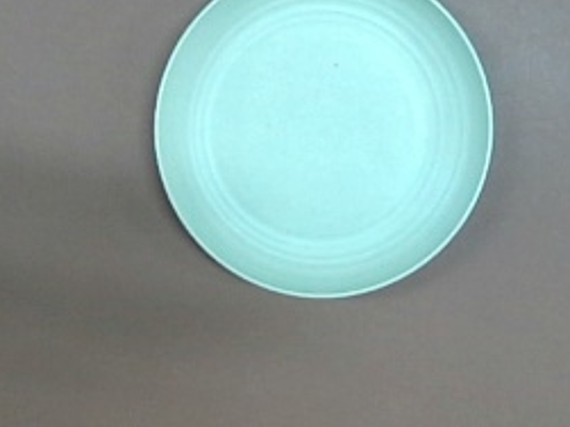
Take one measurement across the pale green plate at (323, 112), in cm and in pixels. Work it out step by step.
True size ~ 22.5 cm
Edge pixels: (155, 128), (491, 128)
Size in pixels = 491 - 155 = 336 px
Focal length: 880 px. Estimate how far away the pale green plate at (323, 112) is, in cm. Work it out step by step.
Distance from the camera = focal length * true size / size in pixels = 880 * 22.5 / 336 = 58.9 cm
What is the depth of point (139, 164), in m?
0.615
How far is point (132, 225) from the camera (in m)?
0.622
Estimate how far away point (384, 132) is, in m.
0.603
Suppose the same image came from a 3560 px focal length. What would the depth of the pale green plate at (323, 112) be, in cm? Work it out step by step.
Distance from the camera = focal length * true size / size in pixels = 3560 * 22.5 / 336 = 238.4 cm
